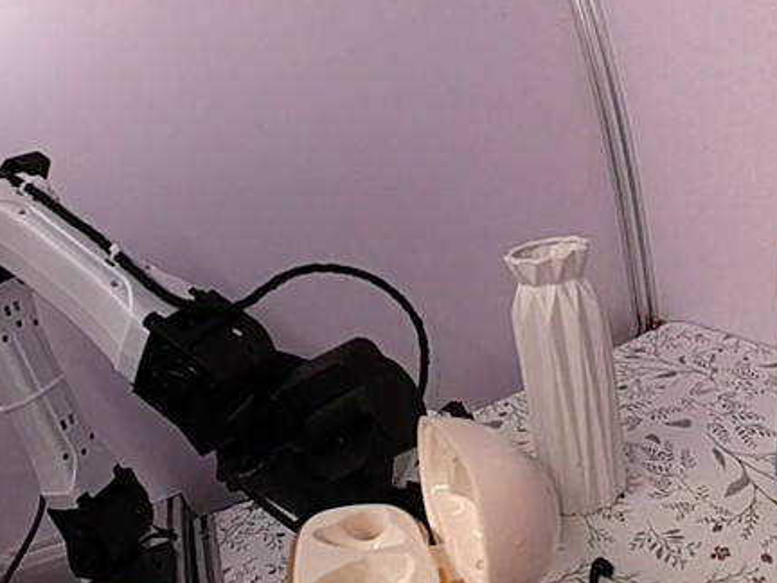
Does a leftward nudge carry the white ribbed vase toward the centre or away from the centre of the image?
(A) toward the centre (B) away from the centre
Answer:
A
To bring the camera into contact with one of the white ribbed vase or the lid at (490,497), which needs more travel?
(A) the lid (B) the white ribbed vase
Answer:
B
